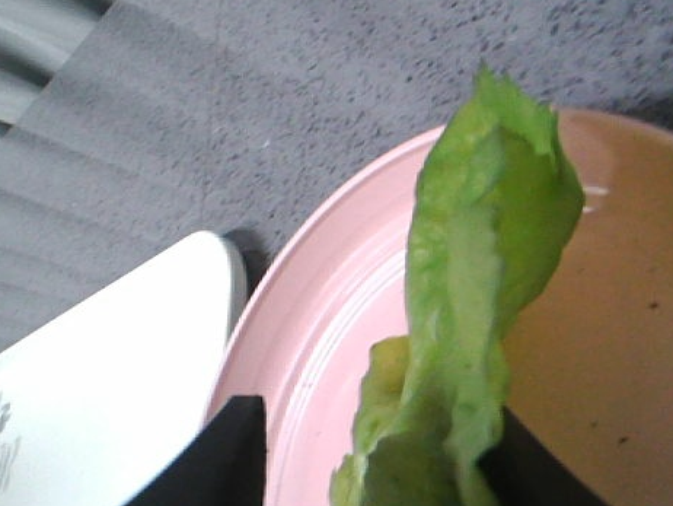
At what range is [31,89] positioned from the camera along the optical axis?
702 mm

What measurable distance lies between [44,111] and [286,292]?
1.730 ft

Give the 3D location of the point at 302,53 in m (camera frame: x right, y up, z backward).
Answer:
(-0.015, 0.089, -0.325)

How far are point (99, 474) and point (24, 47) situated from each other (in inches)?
18.20

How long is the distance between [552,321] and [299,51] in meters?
0.205

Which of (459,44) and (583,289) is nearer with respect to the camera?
(583,289)

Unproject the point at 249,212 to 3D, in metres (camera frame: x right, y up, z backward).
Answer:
(-0.038, 0.018, -0.314)

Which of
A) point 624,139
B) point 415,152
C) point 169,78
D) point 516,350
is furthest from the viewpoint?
point 169,78

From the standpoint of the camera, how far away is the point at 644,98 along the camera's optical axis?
0.569 feet

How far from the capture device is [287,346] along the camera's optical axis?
0.743ft

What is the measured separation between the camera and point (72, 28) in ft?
2.015

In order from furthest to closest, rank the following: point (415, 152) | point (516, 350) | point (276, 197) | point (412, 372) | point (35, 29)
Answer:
point (35, 29), point (276, 197), point (415, 152), point (516, 350), point (412, 372)

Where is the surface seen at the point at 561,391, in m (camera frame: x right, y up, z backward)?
(0.051, -0.031, -0.161)

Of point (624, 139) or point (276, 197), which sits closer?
point (624, 139)

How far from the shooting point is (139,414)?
0.322 meters

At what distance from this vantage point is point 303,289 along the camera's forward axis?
223 millimetres

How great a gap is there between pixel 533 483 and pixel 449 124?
0.069m

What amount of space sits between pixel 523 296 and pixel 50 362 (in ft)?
1.229

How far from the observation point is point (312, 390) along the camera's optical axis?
0.223 meters

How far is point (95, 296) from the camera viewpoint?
40.2 centimetres

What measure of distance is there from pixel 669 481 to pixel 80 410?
309mm

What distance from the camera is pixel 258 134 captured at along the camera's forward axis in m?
0.332
